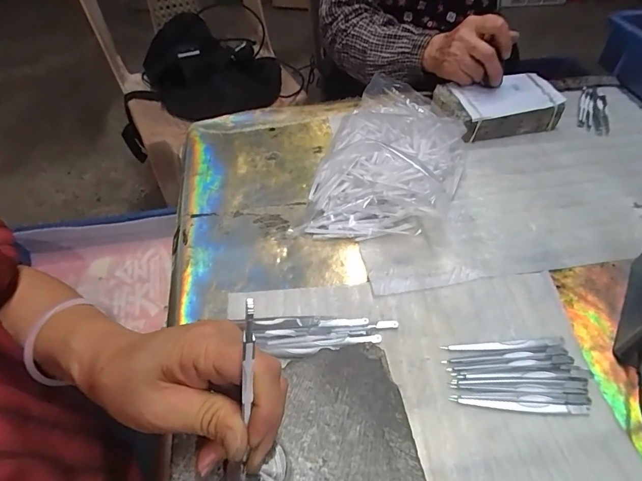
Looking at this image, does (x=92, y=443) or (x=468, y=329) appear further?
(x=468, y=329)

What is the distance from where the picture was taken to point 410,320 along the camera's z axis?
0.349 m

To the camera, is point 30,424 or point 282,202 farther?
point 282,202

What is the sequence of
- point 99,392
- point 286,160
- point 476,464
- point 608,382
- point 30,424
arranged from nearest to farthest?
point 99,392, point 30,424, point 476,464, point 608,382, point 286,160

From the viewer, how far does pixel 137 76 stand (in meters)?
0.946

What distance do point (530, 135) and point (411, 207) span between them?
0.258m

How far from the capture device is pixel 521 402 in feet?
0.974

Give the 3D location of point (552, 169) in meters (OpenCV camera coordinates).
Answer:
(0.299, -0.092, 0.473)

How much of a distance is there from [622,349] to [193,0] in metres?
1.104

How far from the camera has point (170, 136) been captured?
82.0cm

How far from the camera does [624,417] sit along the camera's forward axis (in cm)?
29.1

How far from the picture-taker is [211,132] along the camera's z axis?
55.7 cm

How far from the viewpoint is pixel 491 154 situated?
50.4 centimetres

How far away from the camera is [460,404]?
0.300m

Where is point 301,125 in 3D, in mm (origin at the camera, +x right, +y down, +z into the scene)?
(-27, -169, 557)

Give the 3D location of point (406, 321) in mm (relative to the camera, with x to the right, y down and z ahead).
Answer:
(80, 76, 348)

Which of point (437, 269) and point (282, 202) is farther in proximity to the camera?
point (282, 202)

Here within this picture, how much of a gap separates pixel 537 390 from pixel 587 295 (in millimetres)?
127

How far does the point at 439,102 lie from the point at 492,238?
23.1 centimetres

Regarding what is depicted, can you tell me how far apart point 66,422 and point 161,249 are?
0.560 metres

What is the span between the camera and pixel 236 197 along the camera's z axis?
1.525 feet

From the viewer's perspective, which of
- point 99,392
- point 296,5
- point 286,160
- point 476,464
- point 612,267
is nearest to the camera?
point 99,392

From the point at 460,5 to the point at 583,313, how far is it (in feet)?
1.956
